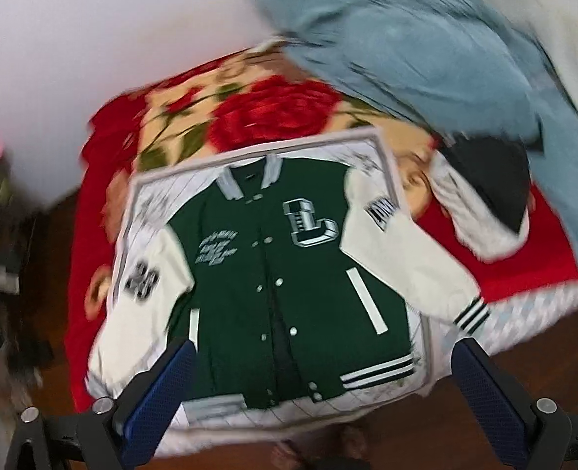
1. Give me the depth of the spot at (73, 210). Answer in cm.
Roughly 161.5 cm from the viewpoint.
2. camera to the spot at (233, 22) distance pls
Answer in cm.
About 118.4 cm.
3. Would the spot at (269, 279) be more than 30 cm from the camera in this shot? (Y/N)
Y
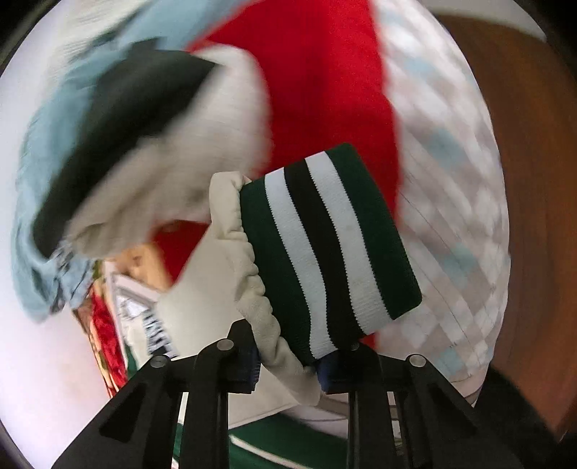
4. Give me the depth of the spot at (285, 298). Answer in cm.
Roughly 7.8 cm from the viewpoint.
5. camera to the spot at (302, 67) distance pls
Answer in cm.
About 14.0 cm.
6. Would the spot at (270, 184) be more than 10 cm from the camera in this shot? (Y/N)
N
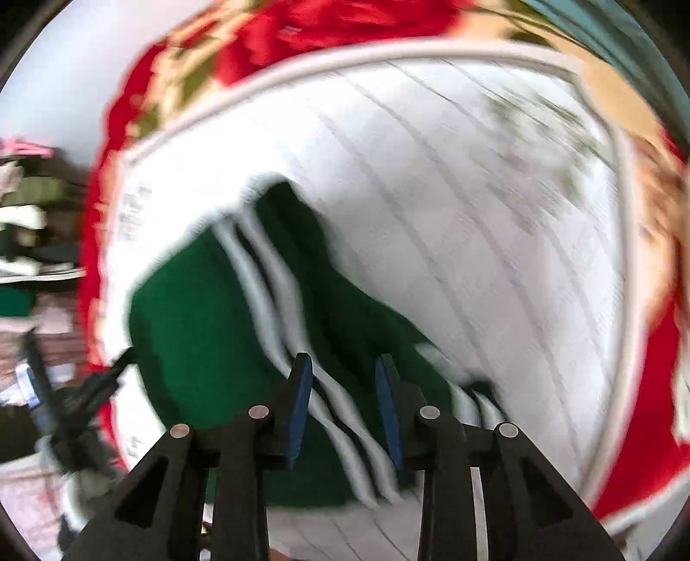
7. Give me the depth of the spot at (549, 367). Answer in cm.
Roughly 21.4 cm from the viewpoint.
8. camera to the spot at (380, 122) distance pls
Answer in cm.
About 28.8 cm.
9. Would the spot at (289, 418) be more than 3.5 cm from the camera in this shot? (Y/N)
Y
